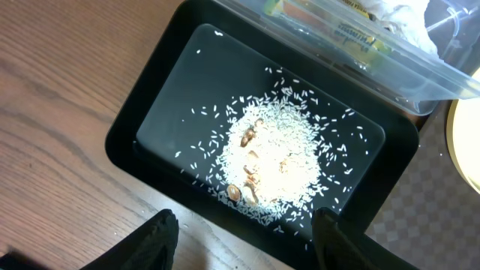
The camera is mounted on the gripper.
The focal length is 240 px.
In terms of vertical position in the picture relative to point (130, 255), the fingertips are further up.
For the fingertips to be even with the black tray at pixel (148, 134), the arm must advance 17.7 cm.
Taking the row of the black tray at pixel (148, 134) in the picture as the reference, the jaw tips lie below it.
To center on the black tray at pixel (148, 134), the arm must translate left.
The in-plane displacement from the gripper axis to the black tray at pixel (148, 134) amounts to 10.5 cm left and 4.9 cm down.
